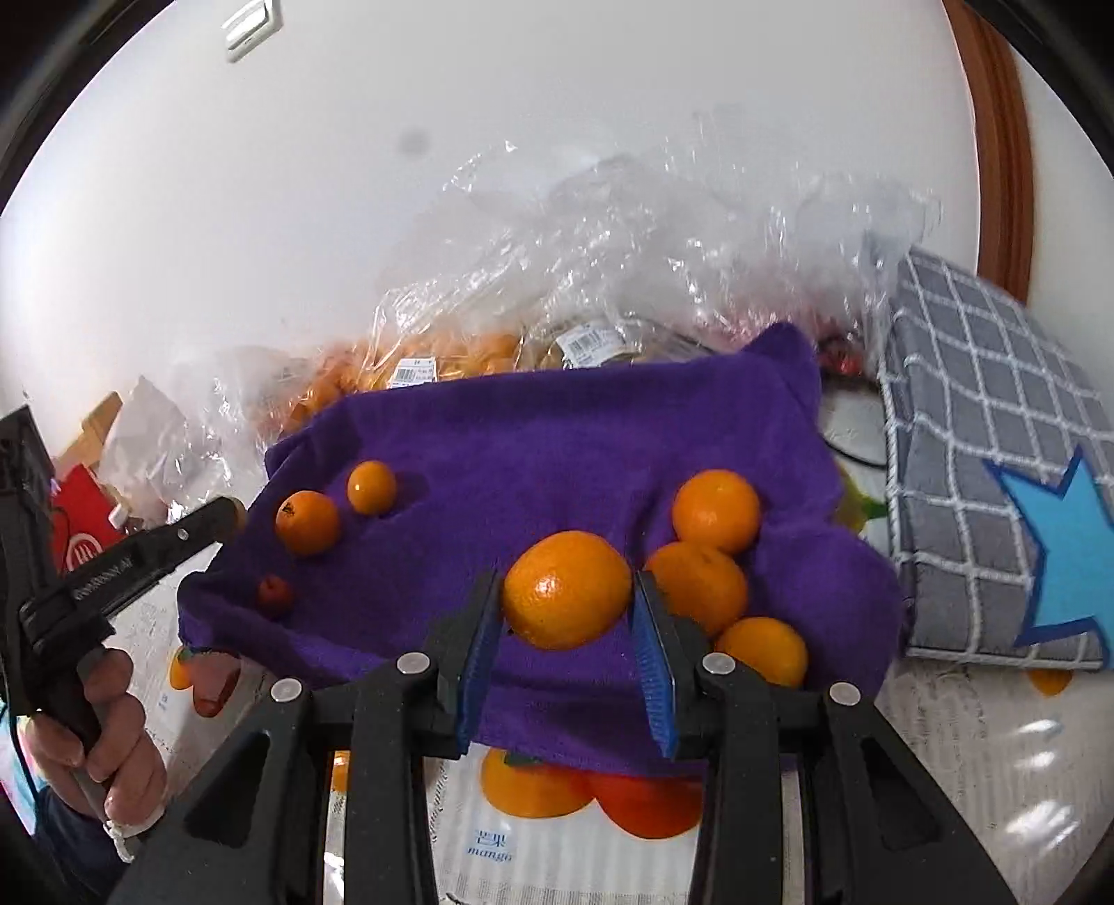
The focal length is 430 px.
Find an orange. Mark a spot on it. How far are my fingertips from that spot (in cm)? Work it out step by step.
Where the fingertips would meet: at (569, 591), depth ≈ 12.9 cm
Orange: at (566, 589), depth ≈ 10.3 cm
Ahead = object depth - fingertip depth = 10.3 - 12.9 = -2.6 cm
Right of the fingertips ≈ -0.1 cm
Down from the fingertips ≈ -0.8 cm
Distance = sqrt(ahead^2 + right^2 + down^2) = sqrt((-2.6)^2 + (-0.1)^2 + (-0.8)^2) = 2.7 cm
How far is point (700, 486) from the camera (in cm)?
18.1
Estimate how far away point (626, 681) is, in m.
0.147
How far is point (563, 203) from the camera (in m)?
0.320
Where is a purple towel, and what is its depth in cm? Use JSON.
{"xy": [500, 463], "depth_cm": 26.7}
